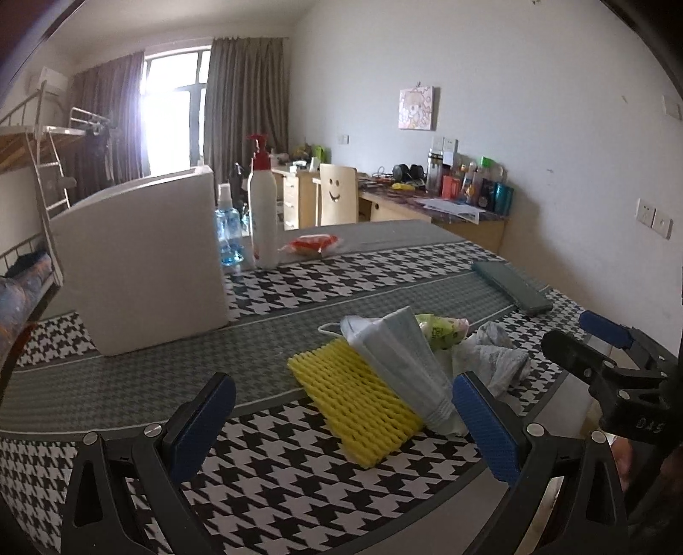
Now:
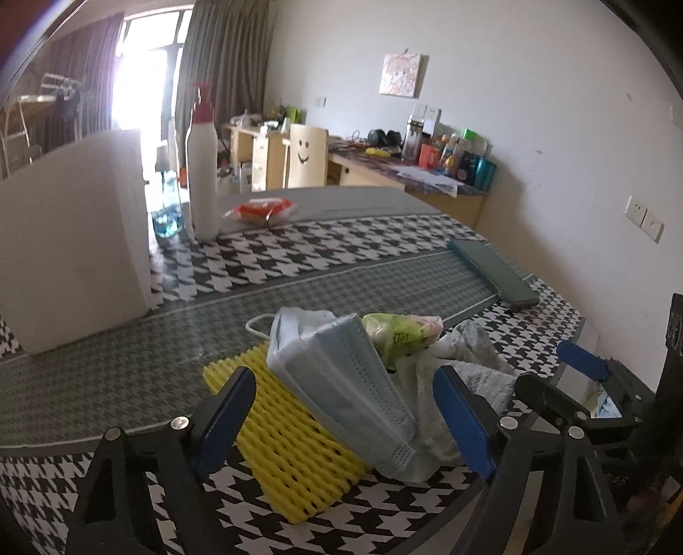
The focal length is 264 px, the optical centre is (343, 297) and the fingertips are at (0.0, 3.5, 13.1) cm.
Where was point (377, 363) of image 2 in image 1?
[424, 342]
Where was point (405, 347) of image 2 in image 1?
[441, 341]
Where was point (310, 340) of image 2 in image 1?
[380, 323]
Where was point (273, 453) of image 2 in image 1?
[348, 412]
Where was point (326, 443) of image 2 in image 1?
[387, 405]
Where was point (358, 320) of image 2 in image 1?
[410, 311]
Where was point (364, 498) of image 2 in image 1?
[417, 449]
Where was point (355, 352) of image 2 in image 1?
[410, 332]
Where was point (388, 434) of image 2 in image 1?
[435, 390]
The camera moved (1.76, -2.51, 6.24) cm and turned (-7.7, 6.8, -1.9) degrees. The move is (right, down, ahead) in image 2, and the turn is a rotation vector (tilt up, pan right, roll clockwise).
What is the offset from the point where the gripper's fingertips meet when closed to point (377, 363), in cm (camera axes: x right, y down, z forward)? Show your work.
In image 1: (424, 342)
Lens distortion: small
Without the rotation = (424, 342) rotated by (7.7, -6.8, 1.9) degrees = (389, 307)
Shift in y = 307 - 363 = -56 px
Pixels from centre = 307 - 297 = 10 px
Depth = (focal length * move down - pixels from centre * move ahead) / shift = (264 * (-2.51) - 10 * 6.24) / (-56) = (-662.64 - 62.4) / (-56) = -725.04 / (-56) = 12.9 cm
Right of the camera = (x - centre x) * depth / focal length = (377 - 343) * 12.9 / 264 = 1.7 cm
Down from the camera = (y - centre y) * depth / focal length = (363 - 297) * 12.9 / 264 = 3.2 cm
From the fingertips = (right, down, depth) - fingertips = (1.7, 3.2, 12.9) - (0.0, 3.5, 13.1) = (1.7, -0.3, -0.2) cm
Would closing now pinch that exact spot? yes
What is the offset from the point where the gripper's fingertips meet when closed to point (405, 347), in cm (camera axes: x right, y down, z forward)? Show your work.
In image 1: (441, 341)
Lens distortion: small
Without the rotation = (441, 341) rotated by (7.7, -6.8, 1.9) degrees = (405, 307)
Shift in y = 307 - 347 = -40 px
Pixels from centre = 307 - 297 = 10 px
Depth = (focal length * move down - pixels from centre * move ahead) / shift = (264 * (-2.51) - 10 * 6.24) / (-40) = (-662.64 - 62.4) / (-40) = -725.04 / (-40) = 18.1 cm
Right of the camera ~ 4.4 cm
Down from the camera ~ 3.6 cm
From the fingertips = (right, down, depth) - fingertips = (4.4, 3.6, 18.1) - (0.0, 3.5, 13.1) = (4.4, 0.1, 5.0) cm
Would closing now pinch that exact spot? no
